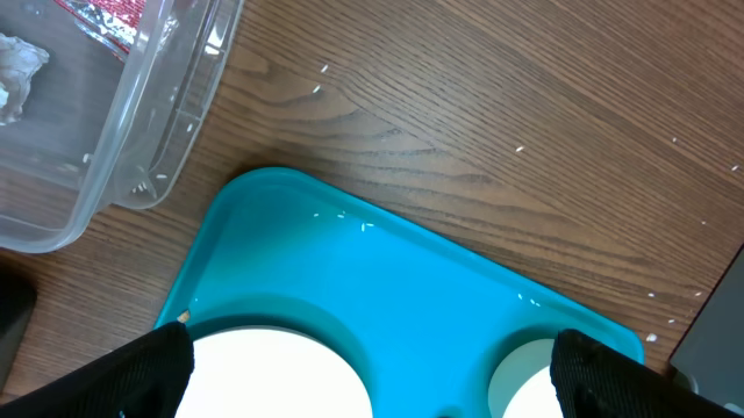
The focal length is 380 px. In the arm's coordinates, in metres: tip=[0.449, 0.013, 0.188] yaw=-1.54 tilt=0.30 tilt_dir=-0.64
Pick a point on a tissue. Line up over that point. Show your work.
Tissue: pixel (24, 57)
Spot straight below the gripper: (323, 201)
Offset right in the image ≈ -0.171 m
Offset up in the image ≈ 0.092 m
Image right, in the arm's axes = (cos(yaw), sin(yaw)) = (cos(-1.54), sin(-1.54)) = (0.031, -1.000)
Image up, in the arm's axes = (-sin(yaw), cos(yaw)) = (1.000, 0.031)
Move = offset right × image right + offset up × image up = -0.171 × (0.031, -1.000) + 0.092 × (1.000, 0.031) = (0.087, 0.174) m
Goal = tip + move = (0.449, 0.013) + (0.087, 0.174) = (0.536, 0.187) m
Distance to move = √(0.087² + 0.174²) = 0.195 m
Lined up before moving (within 0.02 m)? 0.195 ≥ 0.02, so no
